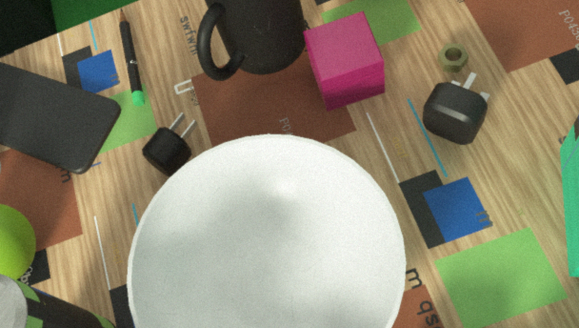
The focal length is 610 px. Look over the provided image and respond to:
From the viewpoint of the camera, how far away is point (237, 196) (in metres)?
0.444

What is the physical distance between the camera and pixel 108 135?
19.76 inches

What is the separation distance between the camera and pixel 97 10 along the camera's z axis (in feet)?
5.446

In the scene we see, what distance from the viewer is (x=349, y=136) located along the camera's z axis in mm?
469

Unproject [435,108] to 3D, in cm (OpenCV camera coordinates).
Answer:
(9.8, -3.7, 42.3)

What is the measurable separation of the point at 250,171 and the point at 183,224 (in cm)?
6.1

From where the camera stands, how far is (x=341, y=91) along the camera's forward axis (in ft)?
1.504

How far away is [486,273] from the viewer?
1.352ft

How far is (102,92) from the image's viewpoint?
1.716 ft

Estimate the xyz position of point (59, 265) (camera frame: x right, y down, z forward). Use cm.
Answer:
(-17.8, 7.8, 46.3)

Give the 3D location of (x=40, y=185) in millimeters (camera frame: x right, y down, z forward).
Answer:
(-205, 18, 495)

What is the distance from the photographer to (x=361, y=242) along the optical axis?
41.5 centimetres

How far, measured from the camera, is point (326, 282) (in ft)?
1.383

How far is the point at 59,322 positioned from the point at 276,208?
0.170m
